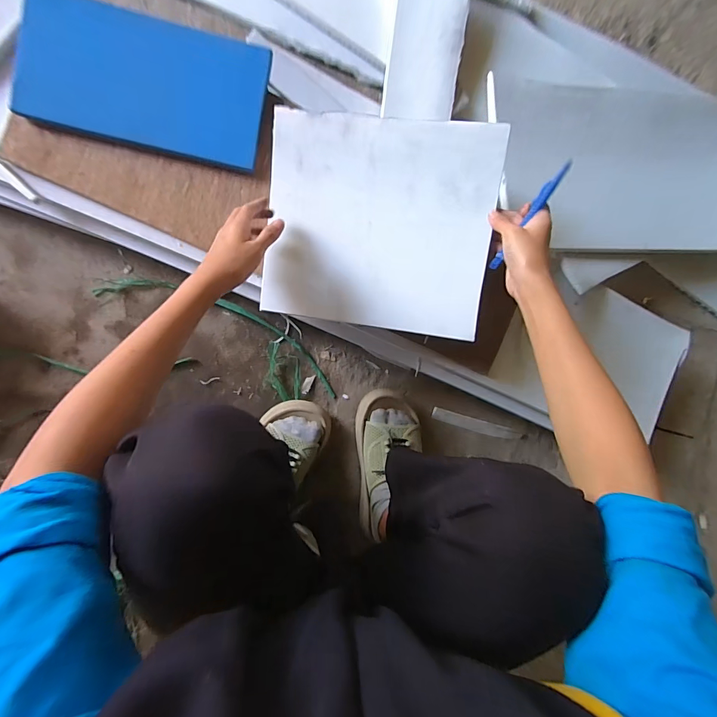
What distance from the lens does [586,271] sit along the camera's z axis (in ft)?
1.87

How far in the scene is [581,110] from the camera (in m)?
0.59

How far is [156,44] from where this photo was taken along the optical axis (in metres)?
0.48

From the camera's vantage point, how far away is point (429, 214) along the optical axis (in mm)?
477

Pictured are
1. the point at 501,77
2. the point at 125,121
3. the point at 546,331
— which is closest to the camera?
the point at 546,331

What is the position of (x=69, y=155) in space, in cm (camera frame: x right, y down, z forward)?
(-36.4, -25.5, 48.4)

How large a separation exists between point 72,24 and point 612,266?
782 mm

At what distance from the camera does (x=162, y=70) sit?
1.611 ft

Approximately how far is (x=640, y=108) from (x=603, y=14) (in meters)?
0.19

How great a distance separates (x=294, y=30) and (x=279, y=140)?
9.41 inches

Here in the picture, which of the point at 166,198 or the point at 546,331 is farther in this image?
the point at 166,198

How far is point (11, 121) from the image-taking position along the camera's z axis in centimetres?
47.1

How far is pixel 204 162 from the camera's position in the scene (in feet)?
1.65

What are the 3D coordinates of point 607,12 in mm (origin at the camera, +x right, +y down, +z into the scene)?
(417, -579, 645)

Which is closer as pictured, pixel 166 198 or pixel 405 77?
pixel 166 198

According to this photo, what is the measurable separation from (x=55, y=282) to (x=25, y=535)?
0.47 meters

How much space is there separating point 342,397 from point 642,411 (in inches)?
18.78

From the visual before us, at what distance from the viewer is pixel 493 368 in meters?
0.57

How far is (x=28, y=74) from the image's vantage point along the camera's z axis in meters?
0.45

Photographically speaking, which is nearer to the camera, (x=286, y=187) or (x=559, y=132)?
(x=286, y=187)

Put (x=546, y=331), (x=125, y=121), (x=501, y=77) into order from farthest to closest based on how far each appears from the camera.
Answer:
1. (x=501, y=77)
2. (x=125, y=121)
3. (x=546, y=331)

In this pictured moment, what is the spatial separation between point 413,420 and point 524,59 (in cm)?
56.2

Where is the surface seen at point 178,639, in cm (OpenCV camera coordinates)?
(-8.9, 14.0, 19.1)
